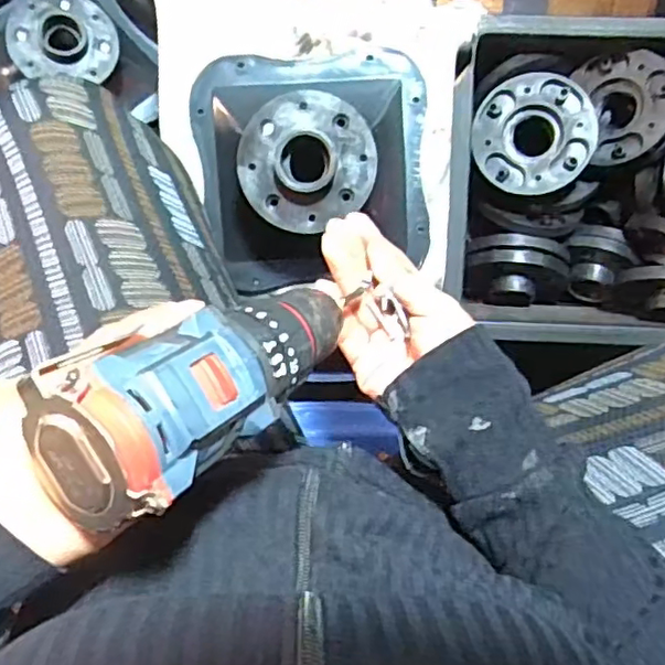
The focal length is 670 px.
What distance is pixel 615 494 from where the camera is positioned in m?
0.421

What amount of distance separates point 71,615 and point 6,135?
1.003 ft

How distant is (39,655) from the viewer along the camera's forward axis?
0.249 metres

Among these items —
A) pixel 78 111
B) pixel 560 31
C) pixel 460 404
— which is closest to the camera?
pixel 460 404

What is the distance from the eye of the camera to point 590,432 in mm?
444

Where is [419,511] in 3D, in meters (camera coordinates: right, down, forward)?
(0.048, 0.098, 0.371)

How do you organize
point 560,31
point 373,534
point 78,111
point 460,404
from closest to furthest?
point 373,534, point 460,404, point 78,111, point 560,31

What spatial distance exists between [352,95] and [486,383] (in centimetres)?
27.7

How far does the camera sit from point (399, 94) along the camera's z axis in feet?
1.718

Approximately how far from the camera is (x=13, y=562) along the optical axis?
0.832 feet

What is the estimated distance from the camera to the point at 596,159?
558 mm

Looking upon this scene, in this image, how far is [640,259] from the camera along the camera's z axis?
57.0cm

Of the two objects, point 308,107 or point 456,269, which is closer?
point 308,107

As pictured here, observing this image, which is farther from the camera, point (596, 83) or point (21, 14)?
point (21, 14)

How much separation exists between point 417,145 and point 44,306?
11.87 inches

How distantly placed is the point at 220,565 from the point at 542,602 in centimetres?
15.2

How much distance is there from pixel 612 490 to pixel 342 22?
1.299ft

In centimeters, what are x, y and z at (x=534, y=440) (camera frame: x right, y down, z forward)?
(10.7, 5.7, 35.5)

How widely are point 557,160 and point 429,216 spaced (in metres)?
0.114

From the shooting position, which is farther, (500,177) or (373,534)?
(500,177)

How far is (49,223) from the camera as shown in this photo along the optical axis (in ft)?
1.393

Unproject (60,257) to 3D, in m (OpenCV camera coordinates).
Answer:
(-0.172, -0.048, 0.425)

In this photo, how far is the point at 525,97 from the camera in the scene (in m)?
0.541
